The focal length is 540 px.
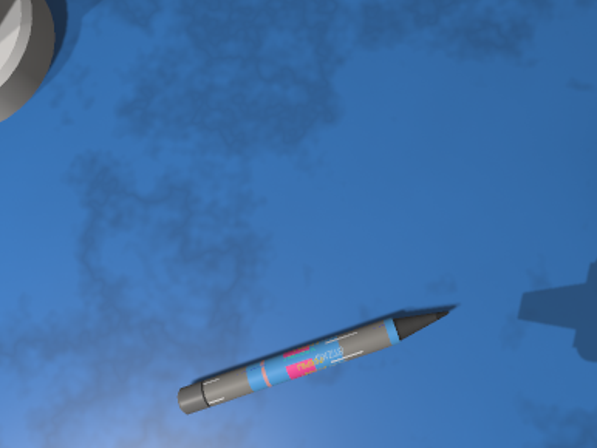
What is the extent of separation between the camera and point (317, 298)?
0.235 m

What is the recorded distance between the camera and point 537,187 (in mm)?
228

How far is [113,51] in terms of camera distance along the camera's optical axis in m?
0.278

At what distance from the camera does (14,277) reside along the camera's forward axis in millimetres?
261

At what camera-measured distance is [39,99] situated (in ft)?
0.915

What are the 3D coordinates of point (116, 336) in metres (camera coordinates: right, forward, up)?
(-0.079, 0.247, -0.050)

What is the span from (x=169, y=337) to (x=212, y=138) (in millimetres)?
93

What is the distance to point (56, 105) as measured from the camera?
277 millimetres

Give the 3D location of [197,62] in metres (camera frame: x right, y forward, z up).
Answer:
(-0.047, 0.269, 0.077)

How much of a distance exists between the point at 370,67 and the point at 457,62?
40 millimetres

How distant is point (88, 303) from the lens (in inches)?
9.94

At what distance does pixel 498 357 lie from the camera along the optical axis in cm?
21.6

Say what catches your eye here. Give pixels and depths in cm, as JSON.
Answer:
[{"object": "marker", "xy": [302, 362], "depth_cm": 21.9}]
